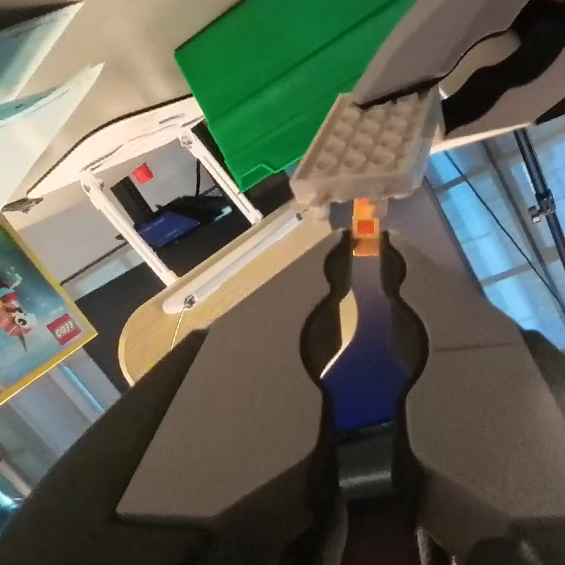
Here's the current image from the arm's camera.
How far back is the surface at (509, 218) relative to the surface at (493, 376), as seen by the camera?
268.7 cm, approximately.
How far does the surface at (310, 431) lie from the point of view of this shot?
Estimated at 7.6 cm.
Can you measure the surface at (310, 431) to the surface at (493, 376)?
~3.2 cm
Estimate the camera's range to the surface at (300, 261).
Around 11.8 cm.
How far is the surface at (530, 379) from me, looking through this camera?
Approximately 7.8 cm.
